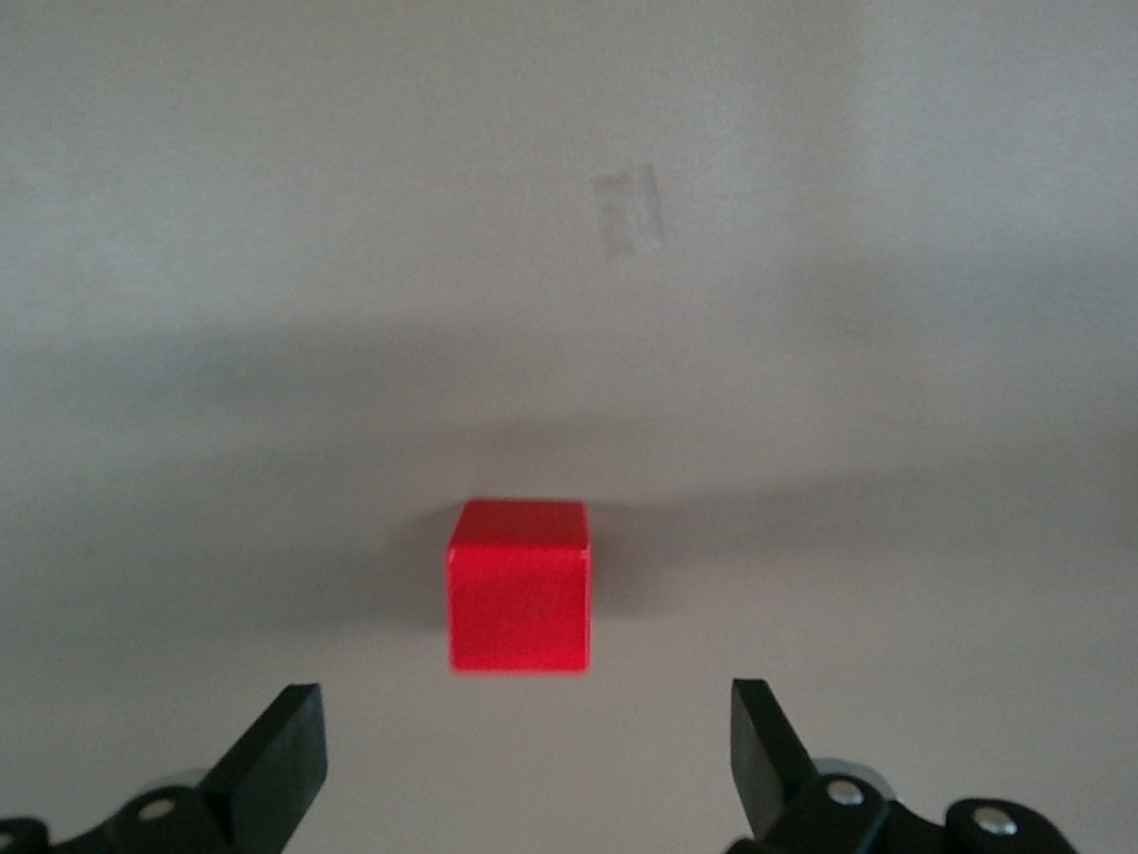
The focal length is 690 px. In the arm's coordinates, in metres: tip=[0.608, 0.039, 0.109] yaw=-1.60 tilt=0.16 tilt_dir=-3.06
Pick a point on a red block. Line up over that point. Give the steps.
Red block: pixel (520, 555)
Where the gripper would land: (540, 564)
Offset right in the image ≈ -0.006 m
Offset up in the image ≈ 0.003 m
Image right, in the arm's axes = (cos(yaw), sin(yaw)) = (cos(-1.60), sin(-1.60)) = (-0.029, -1.000)
Image up, in the arm's axes = (-sin(yaw), cos(yaw)) = (1.000, -0.029)
Move = offset right * image right + offset up * image up = -0.006 * (-0.029, -1.000) + 0.003 * (1.000, -0.029) = (0.003, 0.006) m
Target = tip + move = (0.608, 0.039) + (0.003, 0.006) = (0.611, 0.045) m
Distance to move = sqrt(0.003^2 + 0.006^2) = 0.007 m
Lined up already (within 0.02 m)? 0.007 < 0.02, so yes
